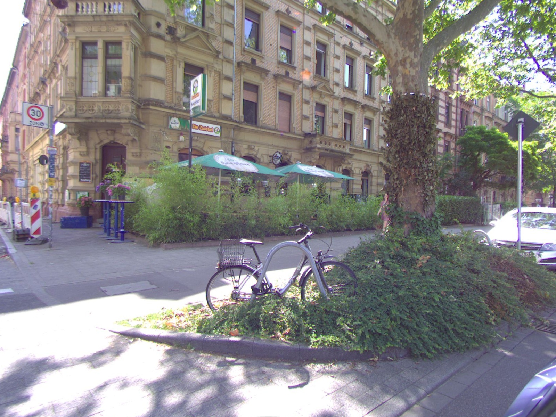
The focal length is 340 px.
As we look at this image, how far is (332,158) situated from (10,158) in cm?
3029

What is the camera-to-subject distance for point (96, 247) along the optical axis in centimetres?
911

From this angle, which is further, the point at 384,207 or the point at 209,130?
the point at 209,130

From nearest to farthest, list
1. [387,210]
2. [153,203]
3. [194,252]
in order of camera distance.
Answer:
1. [387,210]
2. [194,252]
3. [153,203]

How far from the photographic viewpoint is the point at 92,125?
1417cm

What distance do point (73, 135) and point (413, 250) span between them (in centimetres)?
1402

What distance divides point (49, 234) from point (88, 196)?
2.87 m

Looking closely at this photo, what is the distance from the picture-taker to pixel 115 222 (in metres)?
10.9

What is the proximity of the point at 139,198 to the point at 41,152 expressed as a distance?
15335mm

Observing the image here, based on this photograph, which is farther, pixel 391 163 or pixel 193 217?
pixel 193 217

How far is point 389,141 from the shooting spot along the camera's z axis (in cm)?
610

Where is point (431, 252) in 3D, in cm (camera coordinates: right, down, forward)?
(223, 61, 507)

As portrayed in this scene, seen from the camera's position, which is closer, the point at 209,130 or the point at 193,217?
the point at 193,217

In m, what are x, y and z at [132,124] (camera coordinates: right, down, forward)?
(-5.81, -3.24, 13.63)

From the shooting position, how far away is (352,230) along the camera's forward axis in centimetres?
1472

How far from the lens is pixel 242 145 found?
17.9 meters

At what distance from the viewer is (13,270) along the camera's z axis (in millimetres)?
6382

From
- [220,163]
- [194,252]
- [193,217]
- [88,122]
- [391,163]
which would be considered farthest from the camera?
[88,122]

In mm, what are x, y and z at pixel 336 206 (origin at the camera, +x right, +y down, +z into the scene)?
(2372, -61, 13962)

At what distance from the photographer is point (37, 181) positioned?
2288cm

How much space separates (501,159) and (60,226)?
25982 millimetres

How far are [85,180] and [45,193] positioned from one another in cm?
873

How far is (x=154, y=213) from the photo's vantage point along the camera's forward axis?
31.7 ft
